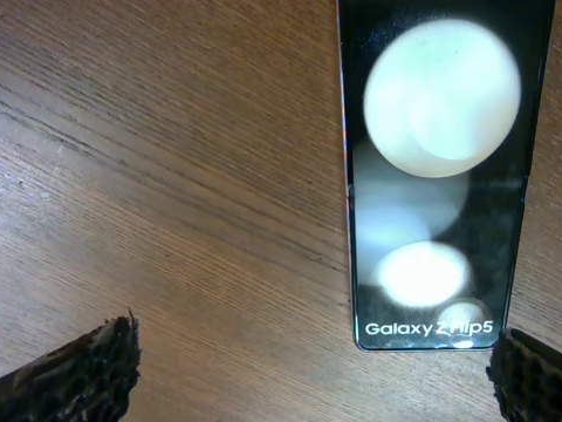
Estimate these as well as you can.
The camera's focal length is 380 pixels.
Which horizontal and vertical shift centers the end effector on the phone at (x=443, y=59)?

right by 4.3 cm, then up by 6.2 cm

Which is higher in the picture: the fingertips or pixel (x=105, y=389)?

the fingertips

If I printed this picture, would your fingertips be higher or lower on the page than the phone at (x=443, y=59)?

lower

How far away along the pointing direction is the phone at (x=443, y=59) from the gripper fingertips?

roughly 7.3 cm

